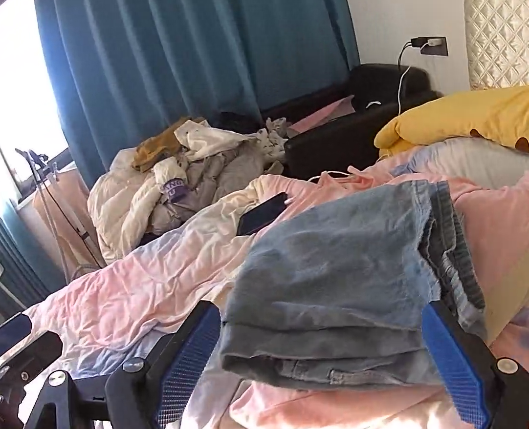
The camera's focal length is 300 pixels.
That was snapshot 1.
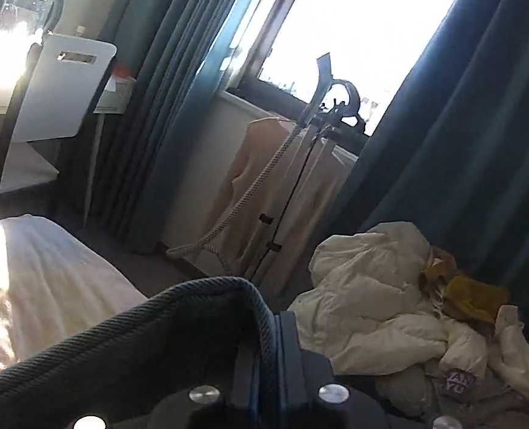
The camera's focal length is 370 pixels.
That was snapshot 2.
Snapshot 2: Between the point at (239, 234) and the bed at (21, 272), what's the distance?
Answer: Measured point to point, the point at (239, 234) and the bed at (21, 272) are 1.02 m apart.
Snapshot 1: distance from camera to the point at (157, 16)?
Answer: The depth at the point at (157, 16) is 1.26 m.
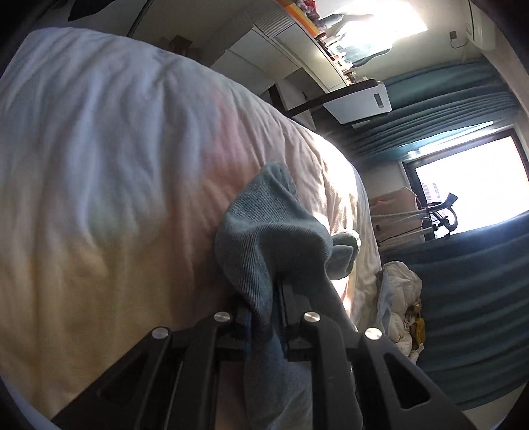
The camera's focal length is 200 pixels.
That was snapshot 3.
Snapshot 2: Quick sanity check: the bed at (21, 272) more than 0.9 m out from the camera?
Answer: no
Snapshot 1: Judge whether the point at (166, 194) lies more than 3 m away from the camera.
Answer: no
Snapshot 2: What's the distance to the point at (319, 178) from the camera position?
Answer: Along the camera's viewing axis, the point at (319, 178) is 1.33 m out.
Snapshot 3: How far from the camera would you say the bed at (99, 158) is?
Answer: Judging by eye, the bed at (99, 158) is 0.09 m from the camera.
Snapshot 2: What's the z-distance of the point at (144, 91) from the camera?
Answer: The estimated depth of the point at (144, 91) from the camera is 1.49 m.
